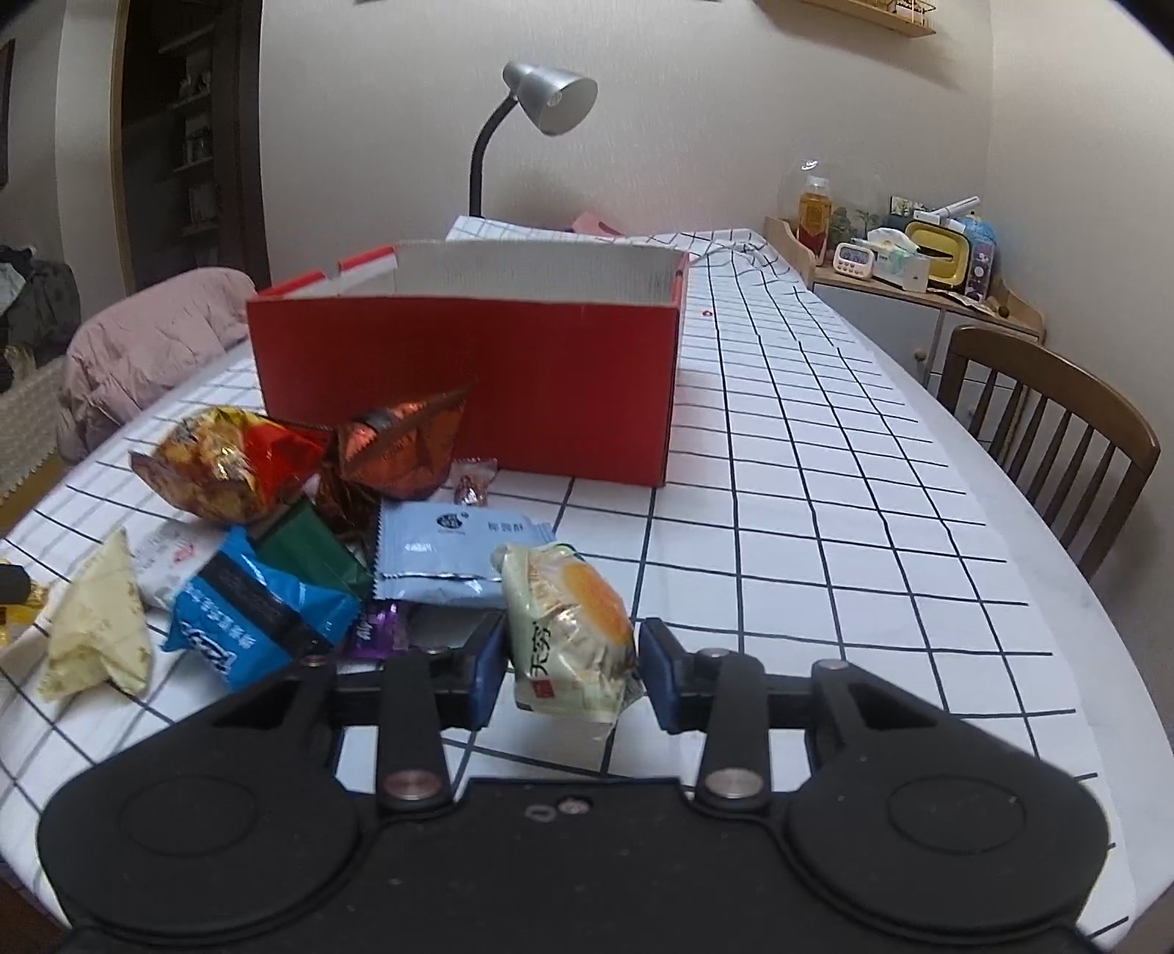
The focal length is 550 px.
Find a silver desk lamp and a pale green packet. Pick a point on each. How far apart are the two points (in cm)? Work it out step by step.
Silver desk lamp: at (551, 93), depth ~ 73.0 cm
Pale green packet: at (569, 632), depth ~ 12.6 cm
Gap in the image plane ~ 71.1 cm
Depth gap = 73.0 - 12.6 = 60.4 cm
Distance = sqrt(gap in the image plane**2 + depth gap**2) = sqrt(71.1**2 + 60.4**2) = 93.3 cm
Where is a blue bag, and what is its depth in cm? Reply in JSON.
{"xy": [257, 608], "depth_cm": 17.3}
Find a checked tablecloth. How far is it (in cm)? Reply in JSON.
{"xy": [844, 468], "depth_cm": 33.7}
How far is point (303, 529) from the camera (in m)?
0.239
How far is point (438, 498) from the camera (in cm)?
28.1
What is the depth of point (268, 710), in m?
0.076
